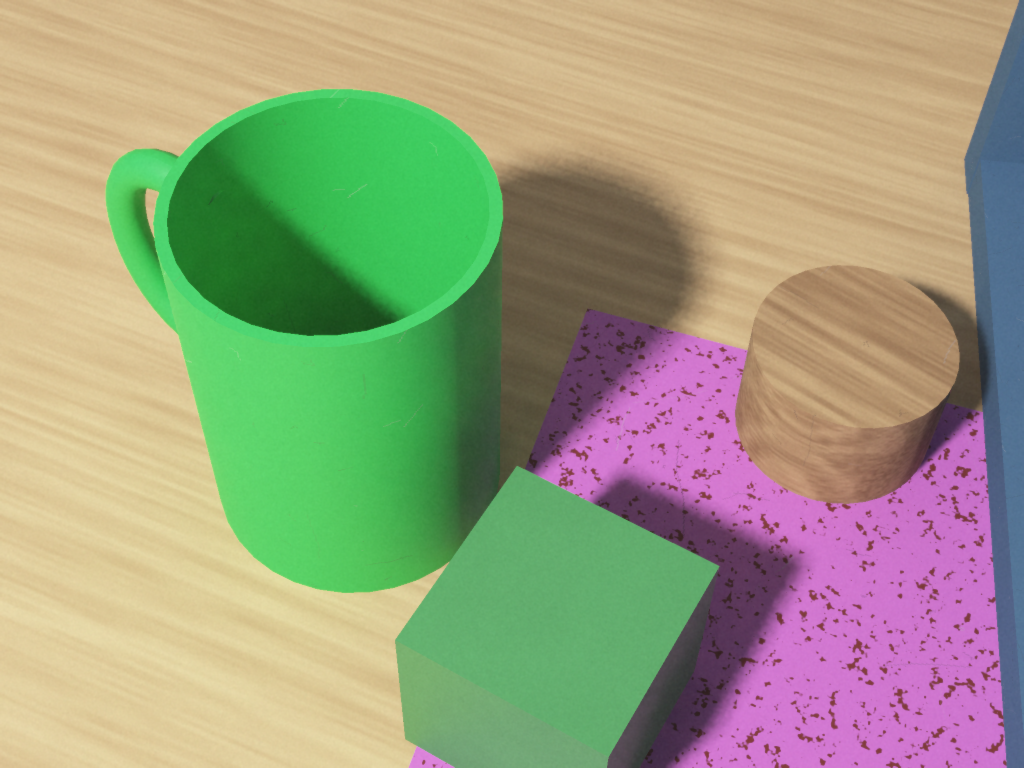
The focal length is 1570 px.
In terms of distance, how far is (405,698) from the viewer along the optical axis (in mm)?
368

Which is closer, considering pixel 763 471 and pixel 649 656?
pixel 649 656

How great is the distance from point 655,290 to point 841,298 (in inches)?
2.64

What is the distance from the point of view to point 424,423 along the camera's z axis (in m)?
0.361

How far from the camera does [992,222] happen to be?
1.549 feet

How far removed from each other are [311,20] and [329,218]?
16.5 centimetres

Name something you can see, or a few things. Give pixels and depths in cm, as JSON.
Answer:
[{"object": "block", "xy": [552, 637], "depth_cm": 34.6}]

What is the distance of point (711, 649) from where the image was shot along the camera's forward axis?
404 mm

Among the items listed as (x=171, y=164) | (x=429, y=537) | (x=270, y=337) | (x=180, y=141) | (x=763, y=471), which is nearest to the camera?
(x=270, y=337)

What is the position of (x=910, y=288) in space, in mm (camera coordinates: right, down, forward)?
(109, -26, 429)

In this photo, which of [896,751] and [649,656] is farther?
[896,751]

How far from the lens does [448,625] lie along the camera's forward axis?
0.348 metres

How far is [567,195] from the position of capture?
1.634 feet

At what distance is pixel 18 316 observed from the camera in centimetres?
46.6

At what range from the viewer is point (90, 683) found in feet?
1.301

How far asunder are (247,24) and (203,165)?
19.5 centimetres

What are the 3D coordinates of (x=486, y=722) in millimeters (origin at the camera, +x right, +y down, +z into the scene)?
(-6, 76, 352)

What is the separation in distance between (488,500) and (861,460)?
9.9cm
